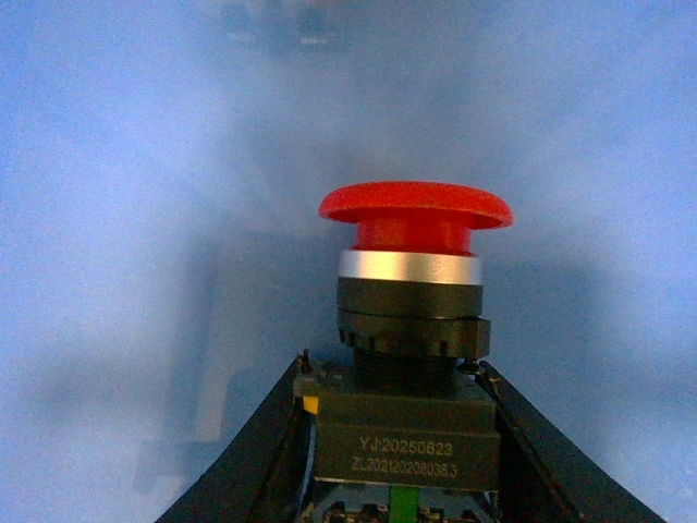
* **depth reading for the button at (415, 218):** 8 cm
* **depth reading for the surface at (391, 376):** 8 cm
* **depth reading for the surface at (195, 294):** 12 cm
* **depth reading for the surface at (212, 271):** 12 cm
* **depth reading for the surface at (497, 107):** 12 cm
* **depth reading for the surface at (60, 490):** 11 cm
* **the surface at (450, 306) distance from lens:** 8 cm
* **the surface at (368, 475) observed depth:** 7 cm
